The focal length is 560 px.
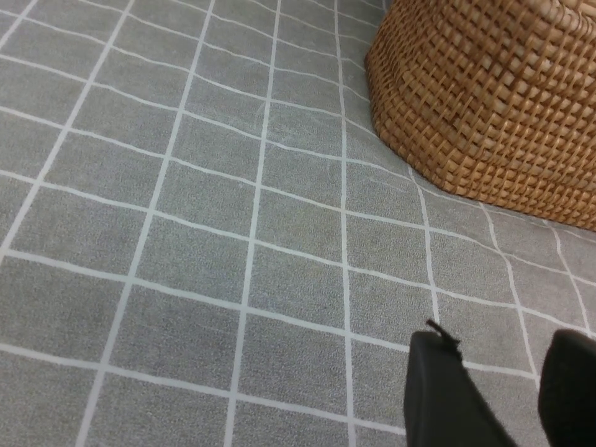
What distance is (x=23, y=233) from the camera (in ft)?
0.733

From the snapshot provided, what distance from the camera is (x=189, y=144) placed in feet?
0.987

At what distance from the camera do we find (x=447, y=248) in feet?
1.066

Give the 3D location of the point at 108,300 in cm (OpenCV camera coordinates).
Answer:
(-7.4, 3.0, 21.8)

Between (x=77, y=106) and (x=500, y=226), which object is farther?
(x=500, y=226)

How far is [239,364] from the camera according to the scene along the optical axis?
8.68 inches

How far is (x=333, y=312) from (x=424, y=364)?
161 millimetres

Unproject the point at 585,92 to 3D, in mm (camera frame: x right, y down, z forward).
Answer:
(154, -70, 308)

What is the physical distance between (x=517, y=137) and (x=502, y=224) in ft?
0.204

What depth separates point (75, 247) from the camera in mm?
229

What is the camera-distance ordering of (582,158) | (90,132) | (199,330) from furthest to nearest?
(582,158) > (90,132) > (199,330)

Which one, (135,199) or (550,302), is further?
(550,302)

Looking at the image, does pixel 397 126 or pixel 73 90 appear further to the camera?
pixel 397 126

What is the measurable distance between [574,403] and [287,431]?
0.125 m

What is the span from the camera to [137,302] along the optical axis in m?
0.222

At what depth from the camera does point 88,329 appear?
0.678 ft

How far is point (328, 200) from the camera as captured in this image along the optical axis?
31.3 cm

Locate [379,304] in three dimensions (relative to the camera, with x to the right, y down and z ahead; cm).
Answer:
(3.9, 3.9, 27.2)

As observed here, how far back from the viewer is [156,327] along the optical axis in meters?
0.218

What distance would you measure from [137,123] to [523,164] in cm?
22.6

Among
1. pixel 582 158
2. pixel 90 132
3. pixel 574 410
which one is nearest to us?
pixel 574 410

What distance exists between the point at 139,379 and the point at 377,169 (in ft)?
0.679

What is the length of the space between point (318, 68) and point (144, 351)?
10.67 inches
